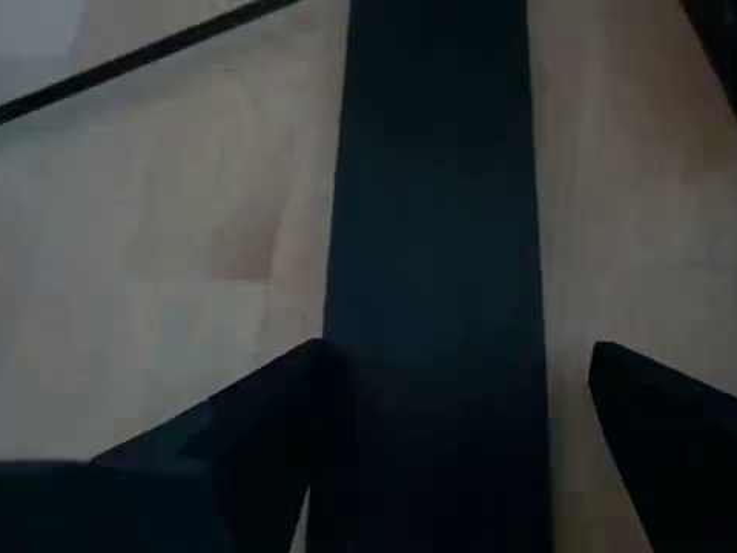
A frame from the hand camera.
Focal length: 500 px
Prompt: If I'm looking through this camera, how far away is the surface at x=473, y=401?
Response: 4.1 inches

Prompt: From the camera, how far is the surface at x=719, y=132?
Response: 4.4 inches

Prompt: I need to know which is nearer the camera, the surface at x=605, y=346 or the surface at x=26, y=329.
Response: The surface at x=605, y=346

Prompt: Distance between the surface at x=369, y=166 and the surface at x=26, y=329 please
Response: 4.0 inches

Prompt: Checking: how far is the surface at x=369, y=166 from my camera right now?
Response: 5.0 inches

Prompt: What's the depth to the surface at x=395, y=226?
Response: 4.7 inches

